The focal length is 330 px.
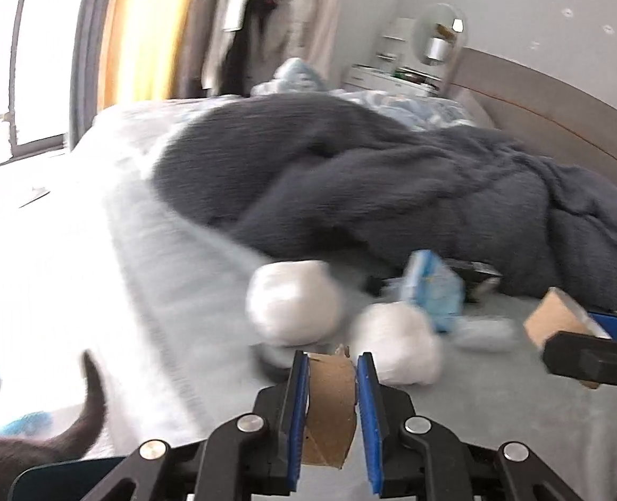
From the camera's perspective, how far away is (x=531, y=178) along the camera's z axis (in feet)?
1.284

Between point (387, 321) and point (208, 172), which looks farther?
point (208, 172)

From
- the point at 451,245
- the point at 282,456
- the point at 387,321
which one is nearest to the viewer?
the point at 282,456

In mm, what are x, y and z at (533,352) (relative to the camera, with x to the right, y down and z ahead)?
(232, 102, 268)

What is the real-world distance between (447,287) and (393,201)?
3.80 inches

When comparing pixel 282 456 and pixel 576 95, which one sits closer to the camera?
pixel 282 456

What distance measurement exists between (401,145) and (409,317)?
238 mm

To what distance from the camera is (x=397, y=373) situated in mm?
199

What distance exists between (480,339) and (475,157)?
34.9 cm

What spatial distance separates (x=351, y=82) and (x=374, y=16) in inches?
24.73

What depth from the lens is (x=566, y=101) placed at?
4.274 ft

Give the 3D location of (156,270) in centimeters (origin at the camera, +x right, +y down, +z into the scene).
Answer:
(-14.4, 1.7, 28.6)

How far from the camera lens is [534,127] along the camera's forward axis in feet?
4.695

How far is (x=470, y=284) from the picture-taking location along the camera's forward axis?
310 mm

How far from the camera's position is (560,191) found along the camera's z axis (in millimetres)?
397

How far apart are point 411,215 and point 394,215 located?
0.81 inches

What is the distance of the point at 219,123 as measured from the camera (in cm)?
28.4

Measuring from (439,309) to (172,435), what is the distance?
0.806 feet

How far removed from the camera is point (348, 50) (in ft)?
7.151

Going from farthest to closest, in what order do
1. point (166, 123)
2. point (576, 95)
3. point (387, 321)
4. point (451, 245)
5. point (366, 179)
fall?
1. point (576, 95)
2. point (166, 123)
3. point (451, 245)
4. point (366, 179)
5. point (387, 321)

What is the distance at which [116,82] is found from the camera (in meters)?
1.359

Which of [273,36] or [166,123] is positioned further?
[273,36]

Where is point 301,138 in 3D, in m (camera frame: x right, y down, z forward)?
(-0.007, -0.108, 0.302)
